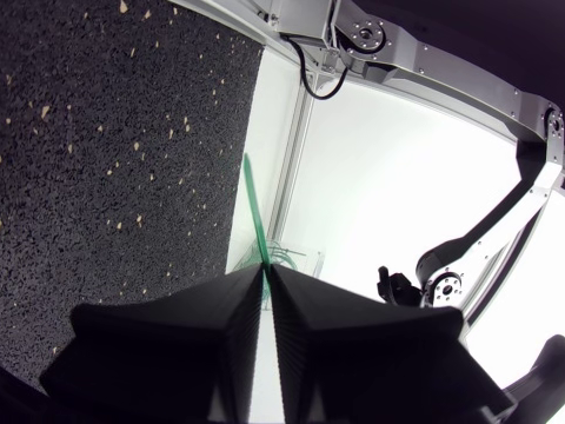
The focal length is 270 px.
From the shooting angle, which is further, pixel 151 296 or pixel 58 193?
pixel 151 296

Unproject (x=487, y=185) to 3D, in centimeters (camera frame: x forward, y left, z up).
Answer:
(61.5, -60.6, 6.8)

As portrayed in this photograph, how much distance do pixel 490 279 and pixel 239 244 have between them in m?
0.81

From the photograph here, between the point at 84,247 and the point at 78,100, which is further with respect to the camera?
the point at 84,247

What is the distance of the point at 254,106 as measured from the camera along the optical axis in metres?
0.37

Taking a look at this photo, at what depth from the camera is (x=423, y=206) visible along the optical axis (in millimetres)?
702

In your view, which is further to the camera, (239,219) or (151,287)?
(239,219)

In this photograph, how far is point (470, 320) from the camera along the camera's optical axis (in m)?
0.73

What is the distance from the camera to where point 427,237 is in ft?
2.40

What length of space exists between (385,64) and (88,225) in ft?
1.02

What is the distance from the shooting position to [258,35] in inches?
9.62

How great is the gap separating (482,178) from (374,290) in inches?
19.80

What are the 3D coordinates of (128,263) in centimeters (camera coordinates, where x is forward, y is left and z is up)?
(18.4, 12.0, -4.2)

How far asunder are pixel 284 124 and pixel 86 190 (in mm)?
521

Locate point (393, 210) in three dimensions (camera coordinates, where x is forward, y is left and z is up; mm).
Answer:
(732, -323, 3)

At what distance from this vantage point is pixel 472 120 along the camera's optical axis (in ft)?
1.77

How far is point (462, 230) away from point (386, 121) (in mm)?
408

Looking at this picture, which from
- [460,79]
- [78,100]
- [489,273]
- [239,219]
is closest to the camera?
[78,100]

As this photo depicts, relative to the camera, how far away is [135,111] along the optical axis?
0.470ft

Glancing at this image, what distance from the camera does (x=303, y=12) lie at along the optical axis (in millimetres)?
225

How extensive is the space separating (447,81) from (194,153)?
0.28 metres

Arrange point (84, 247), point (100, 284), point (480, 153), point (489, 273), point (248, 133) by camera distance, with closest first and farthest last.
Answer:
point (84, 247) → point (100, 284) → point (248, 133) → point (480, 153) → point (489, 273)

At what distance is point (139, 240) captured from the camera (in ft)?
0.62
